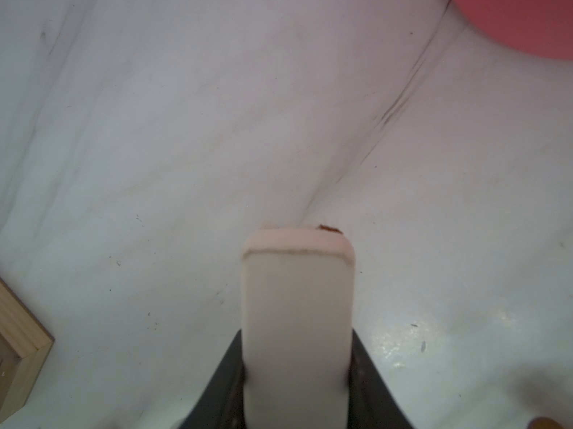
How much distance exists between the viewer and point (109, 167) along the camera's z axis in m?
0.217

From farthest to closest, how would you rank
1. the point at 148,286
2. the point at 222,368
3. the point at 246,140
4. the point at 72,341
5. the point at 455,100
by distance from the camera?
the point at 72,341 > the point at 148,286 > the point at 246,140 > the point at 455,100 > the point at 222,368

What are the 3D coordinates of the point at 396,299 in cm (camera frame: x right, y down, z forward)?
(7.5, 5.4, 16.4)

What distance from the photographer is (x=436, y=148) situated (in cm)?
14.3

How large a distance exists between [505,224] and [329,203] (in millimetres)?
104

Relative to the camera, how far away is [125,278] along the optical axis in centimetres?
23.1

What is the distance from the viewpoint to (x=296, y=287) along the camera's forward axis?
66 millimetres

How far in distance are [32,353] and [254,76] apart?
0.325m

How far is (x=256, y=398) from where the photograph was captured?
0.070m

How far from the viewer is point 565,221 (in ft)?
0.430

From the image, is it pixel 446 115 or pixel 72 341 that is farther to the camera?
pixel 72 341

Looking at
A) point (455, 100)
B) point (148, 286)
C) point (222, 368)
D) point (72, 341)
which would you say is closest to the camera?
point (222, 368)

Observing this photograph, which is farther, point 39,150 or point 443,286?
point 39,150

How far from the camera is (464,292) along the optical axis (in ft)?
0.497

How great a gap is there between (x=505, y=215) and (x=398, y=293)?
0.250 feet

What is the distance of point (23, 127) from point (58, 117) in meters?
0.048

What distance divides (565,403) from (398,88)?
0.671ft

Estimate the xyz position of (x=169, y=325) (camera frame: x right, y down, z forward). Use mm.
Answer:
(-104, 92, 224)

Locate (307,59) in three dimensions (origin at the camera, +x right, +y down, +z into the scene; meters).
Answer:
(0.014, -0.095, 0.156)

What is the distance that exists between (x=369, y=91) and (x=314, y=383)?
14.8 centimetres

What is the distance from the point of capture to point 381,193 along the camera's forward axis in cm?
15.6

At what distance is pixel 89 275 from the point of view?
0.799ft
